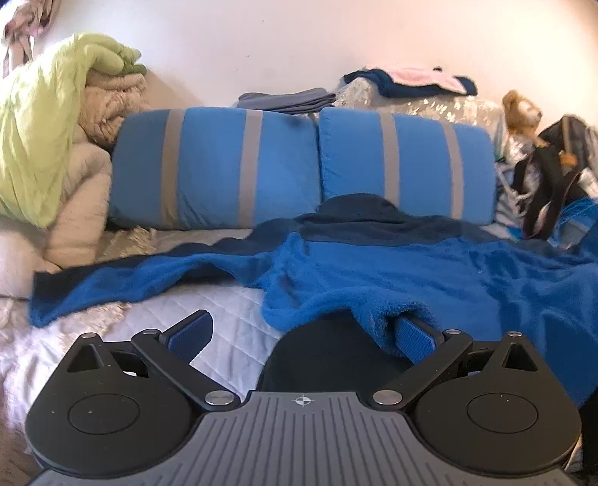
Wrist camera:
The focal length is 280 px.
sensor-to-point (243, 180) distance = 65.7 centimeters
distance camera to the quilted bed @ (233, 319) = 36.8 centimeters
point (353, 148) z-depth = 69.7 centimeters
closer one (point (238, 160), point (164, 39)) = point (238, 160)
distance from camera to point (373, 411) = 5.5 centimeters
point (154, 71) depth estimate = 84.1 centimeters
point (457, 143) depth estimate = 70.2 centimeters
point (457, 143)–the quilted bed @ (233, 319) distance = 76.3 centimeters
